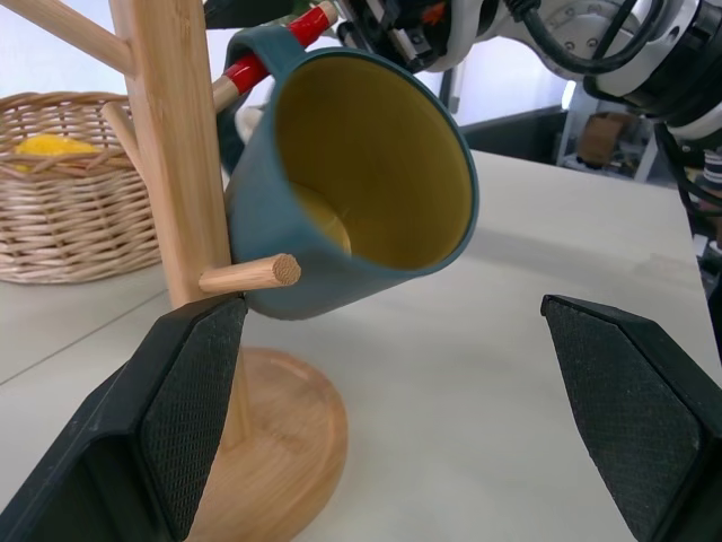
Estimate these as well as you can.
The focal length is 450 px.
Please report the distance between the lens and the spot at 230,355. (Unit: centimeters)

about 9.4 centimeters

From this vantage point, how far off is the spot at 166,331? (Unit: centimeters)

about 7.3 centimeters

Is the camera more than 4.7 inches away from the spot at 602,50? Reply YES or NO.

YES

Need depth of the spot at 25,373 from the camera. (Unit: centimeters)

about 27.6 centimeters

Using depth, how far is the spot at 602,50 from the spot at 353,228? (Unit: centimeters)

about 18.3 centimeters

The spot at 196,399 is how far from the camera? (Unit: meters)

about 0.074 meters

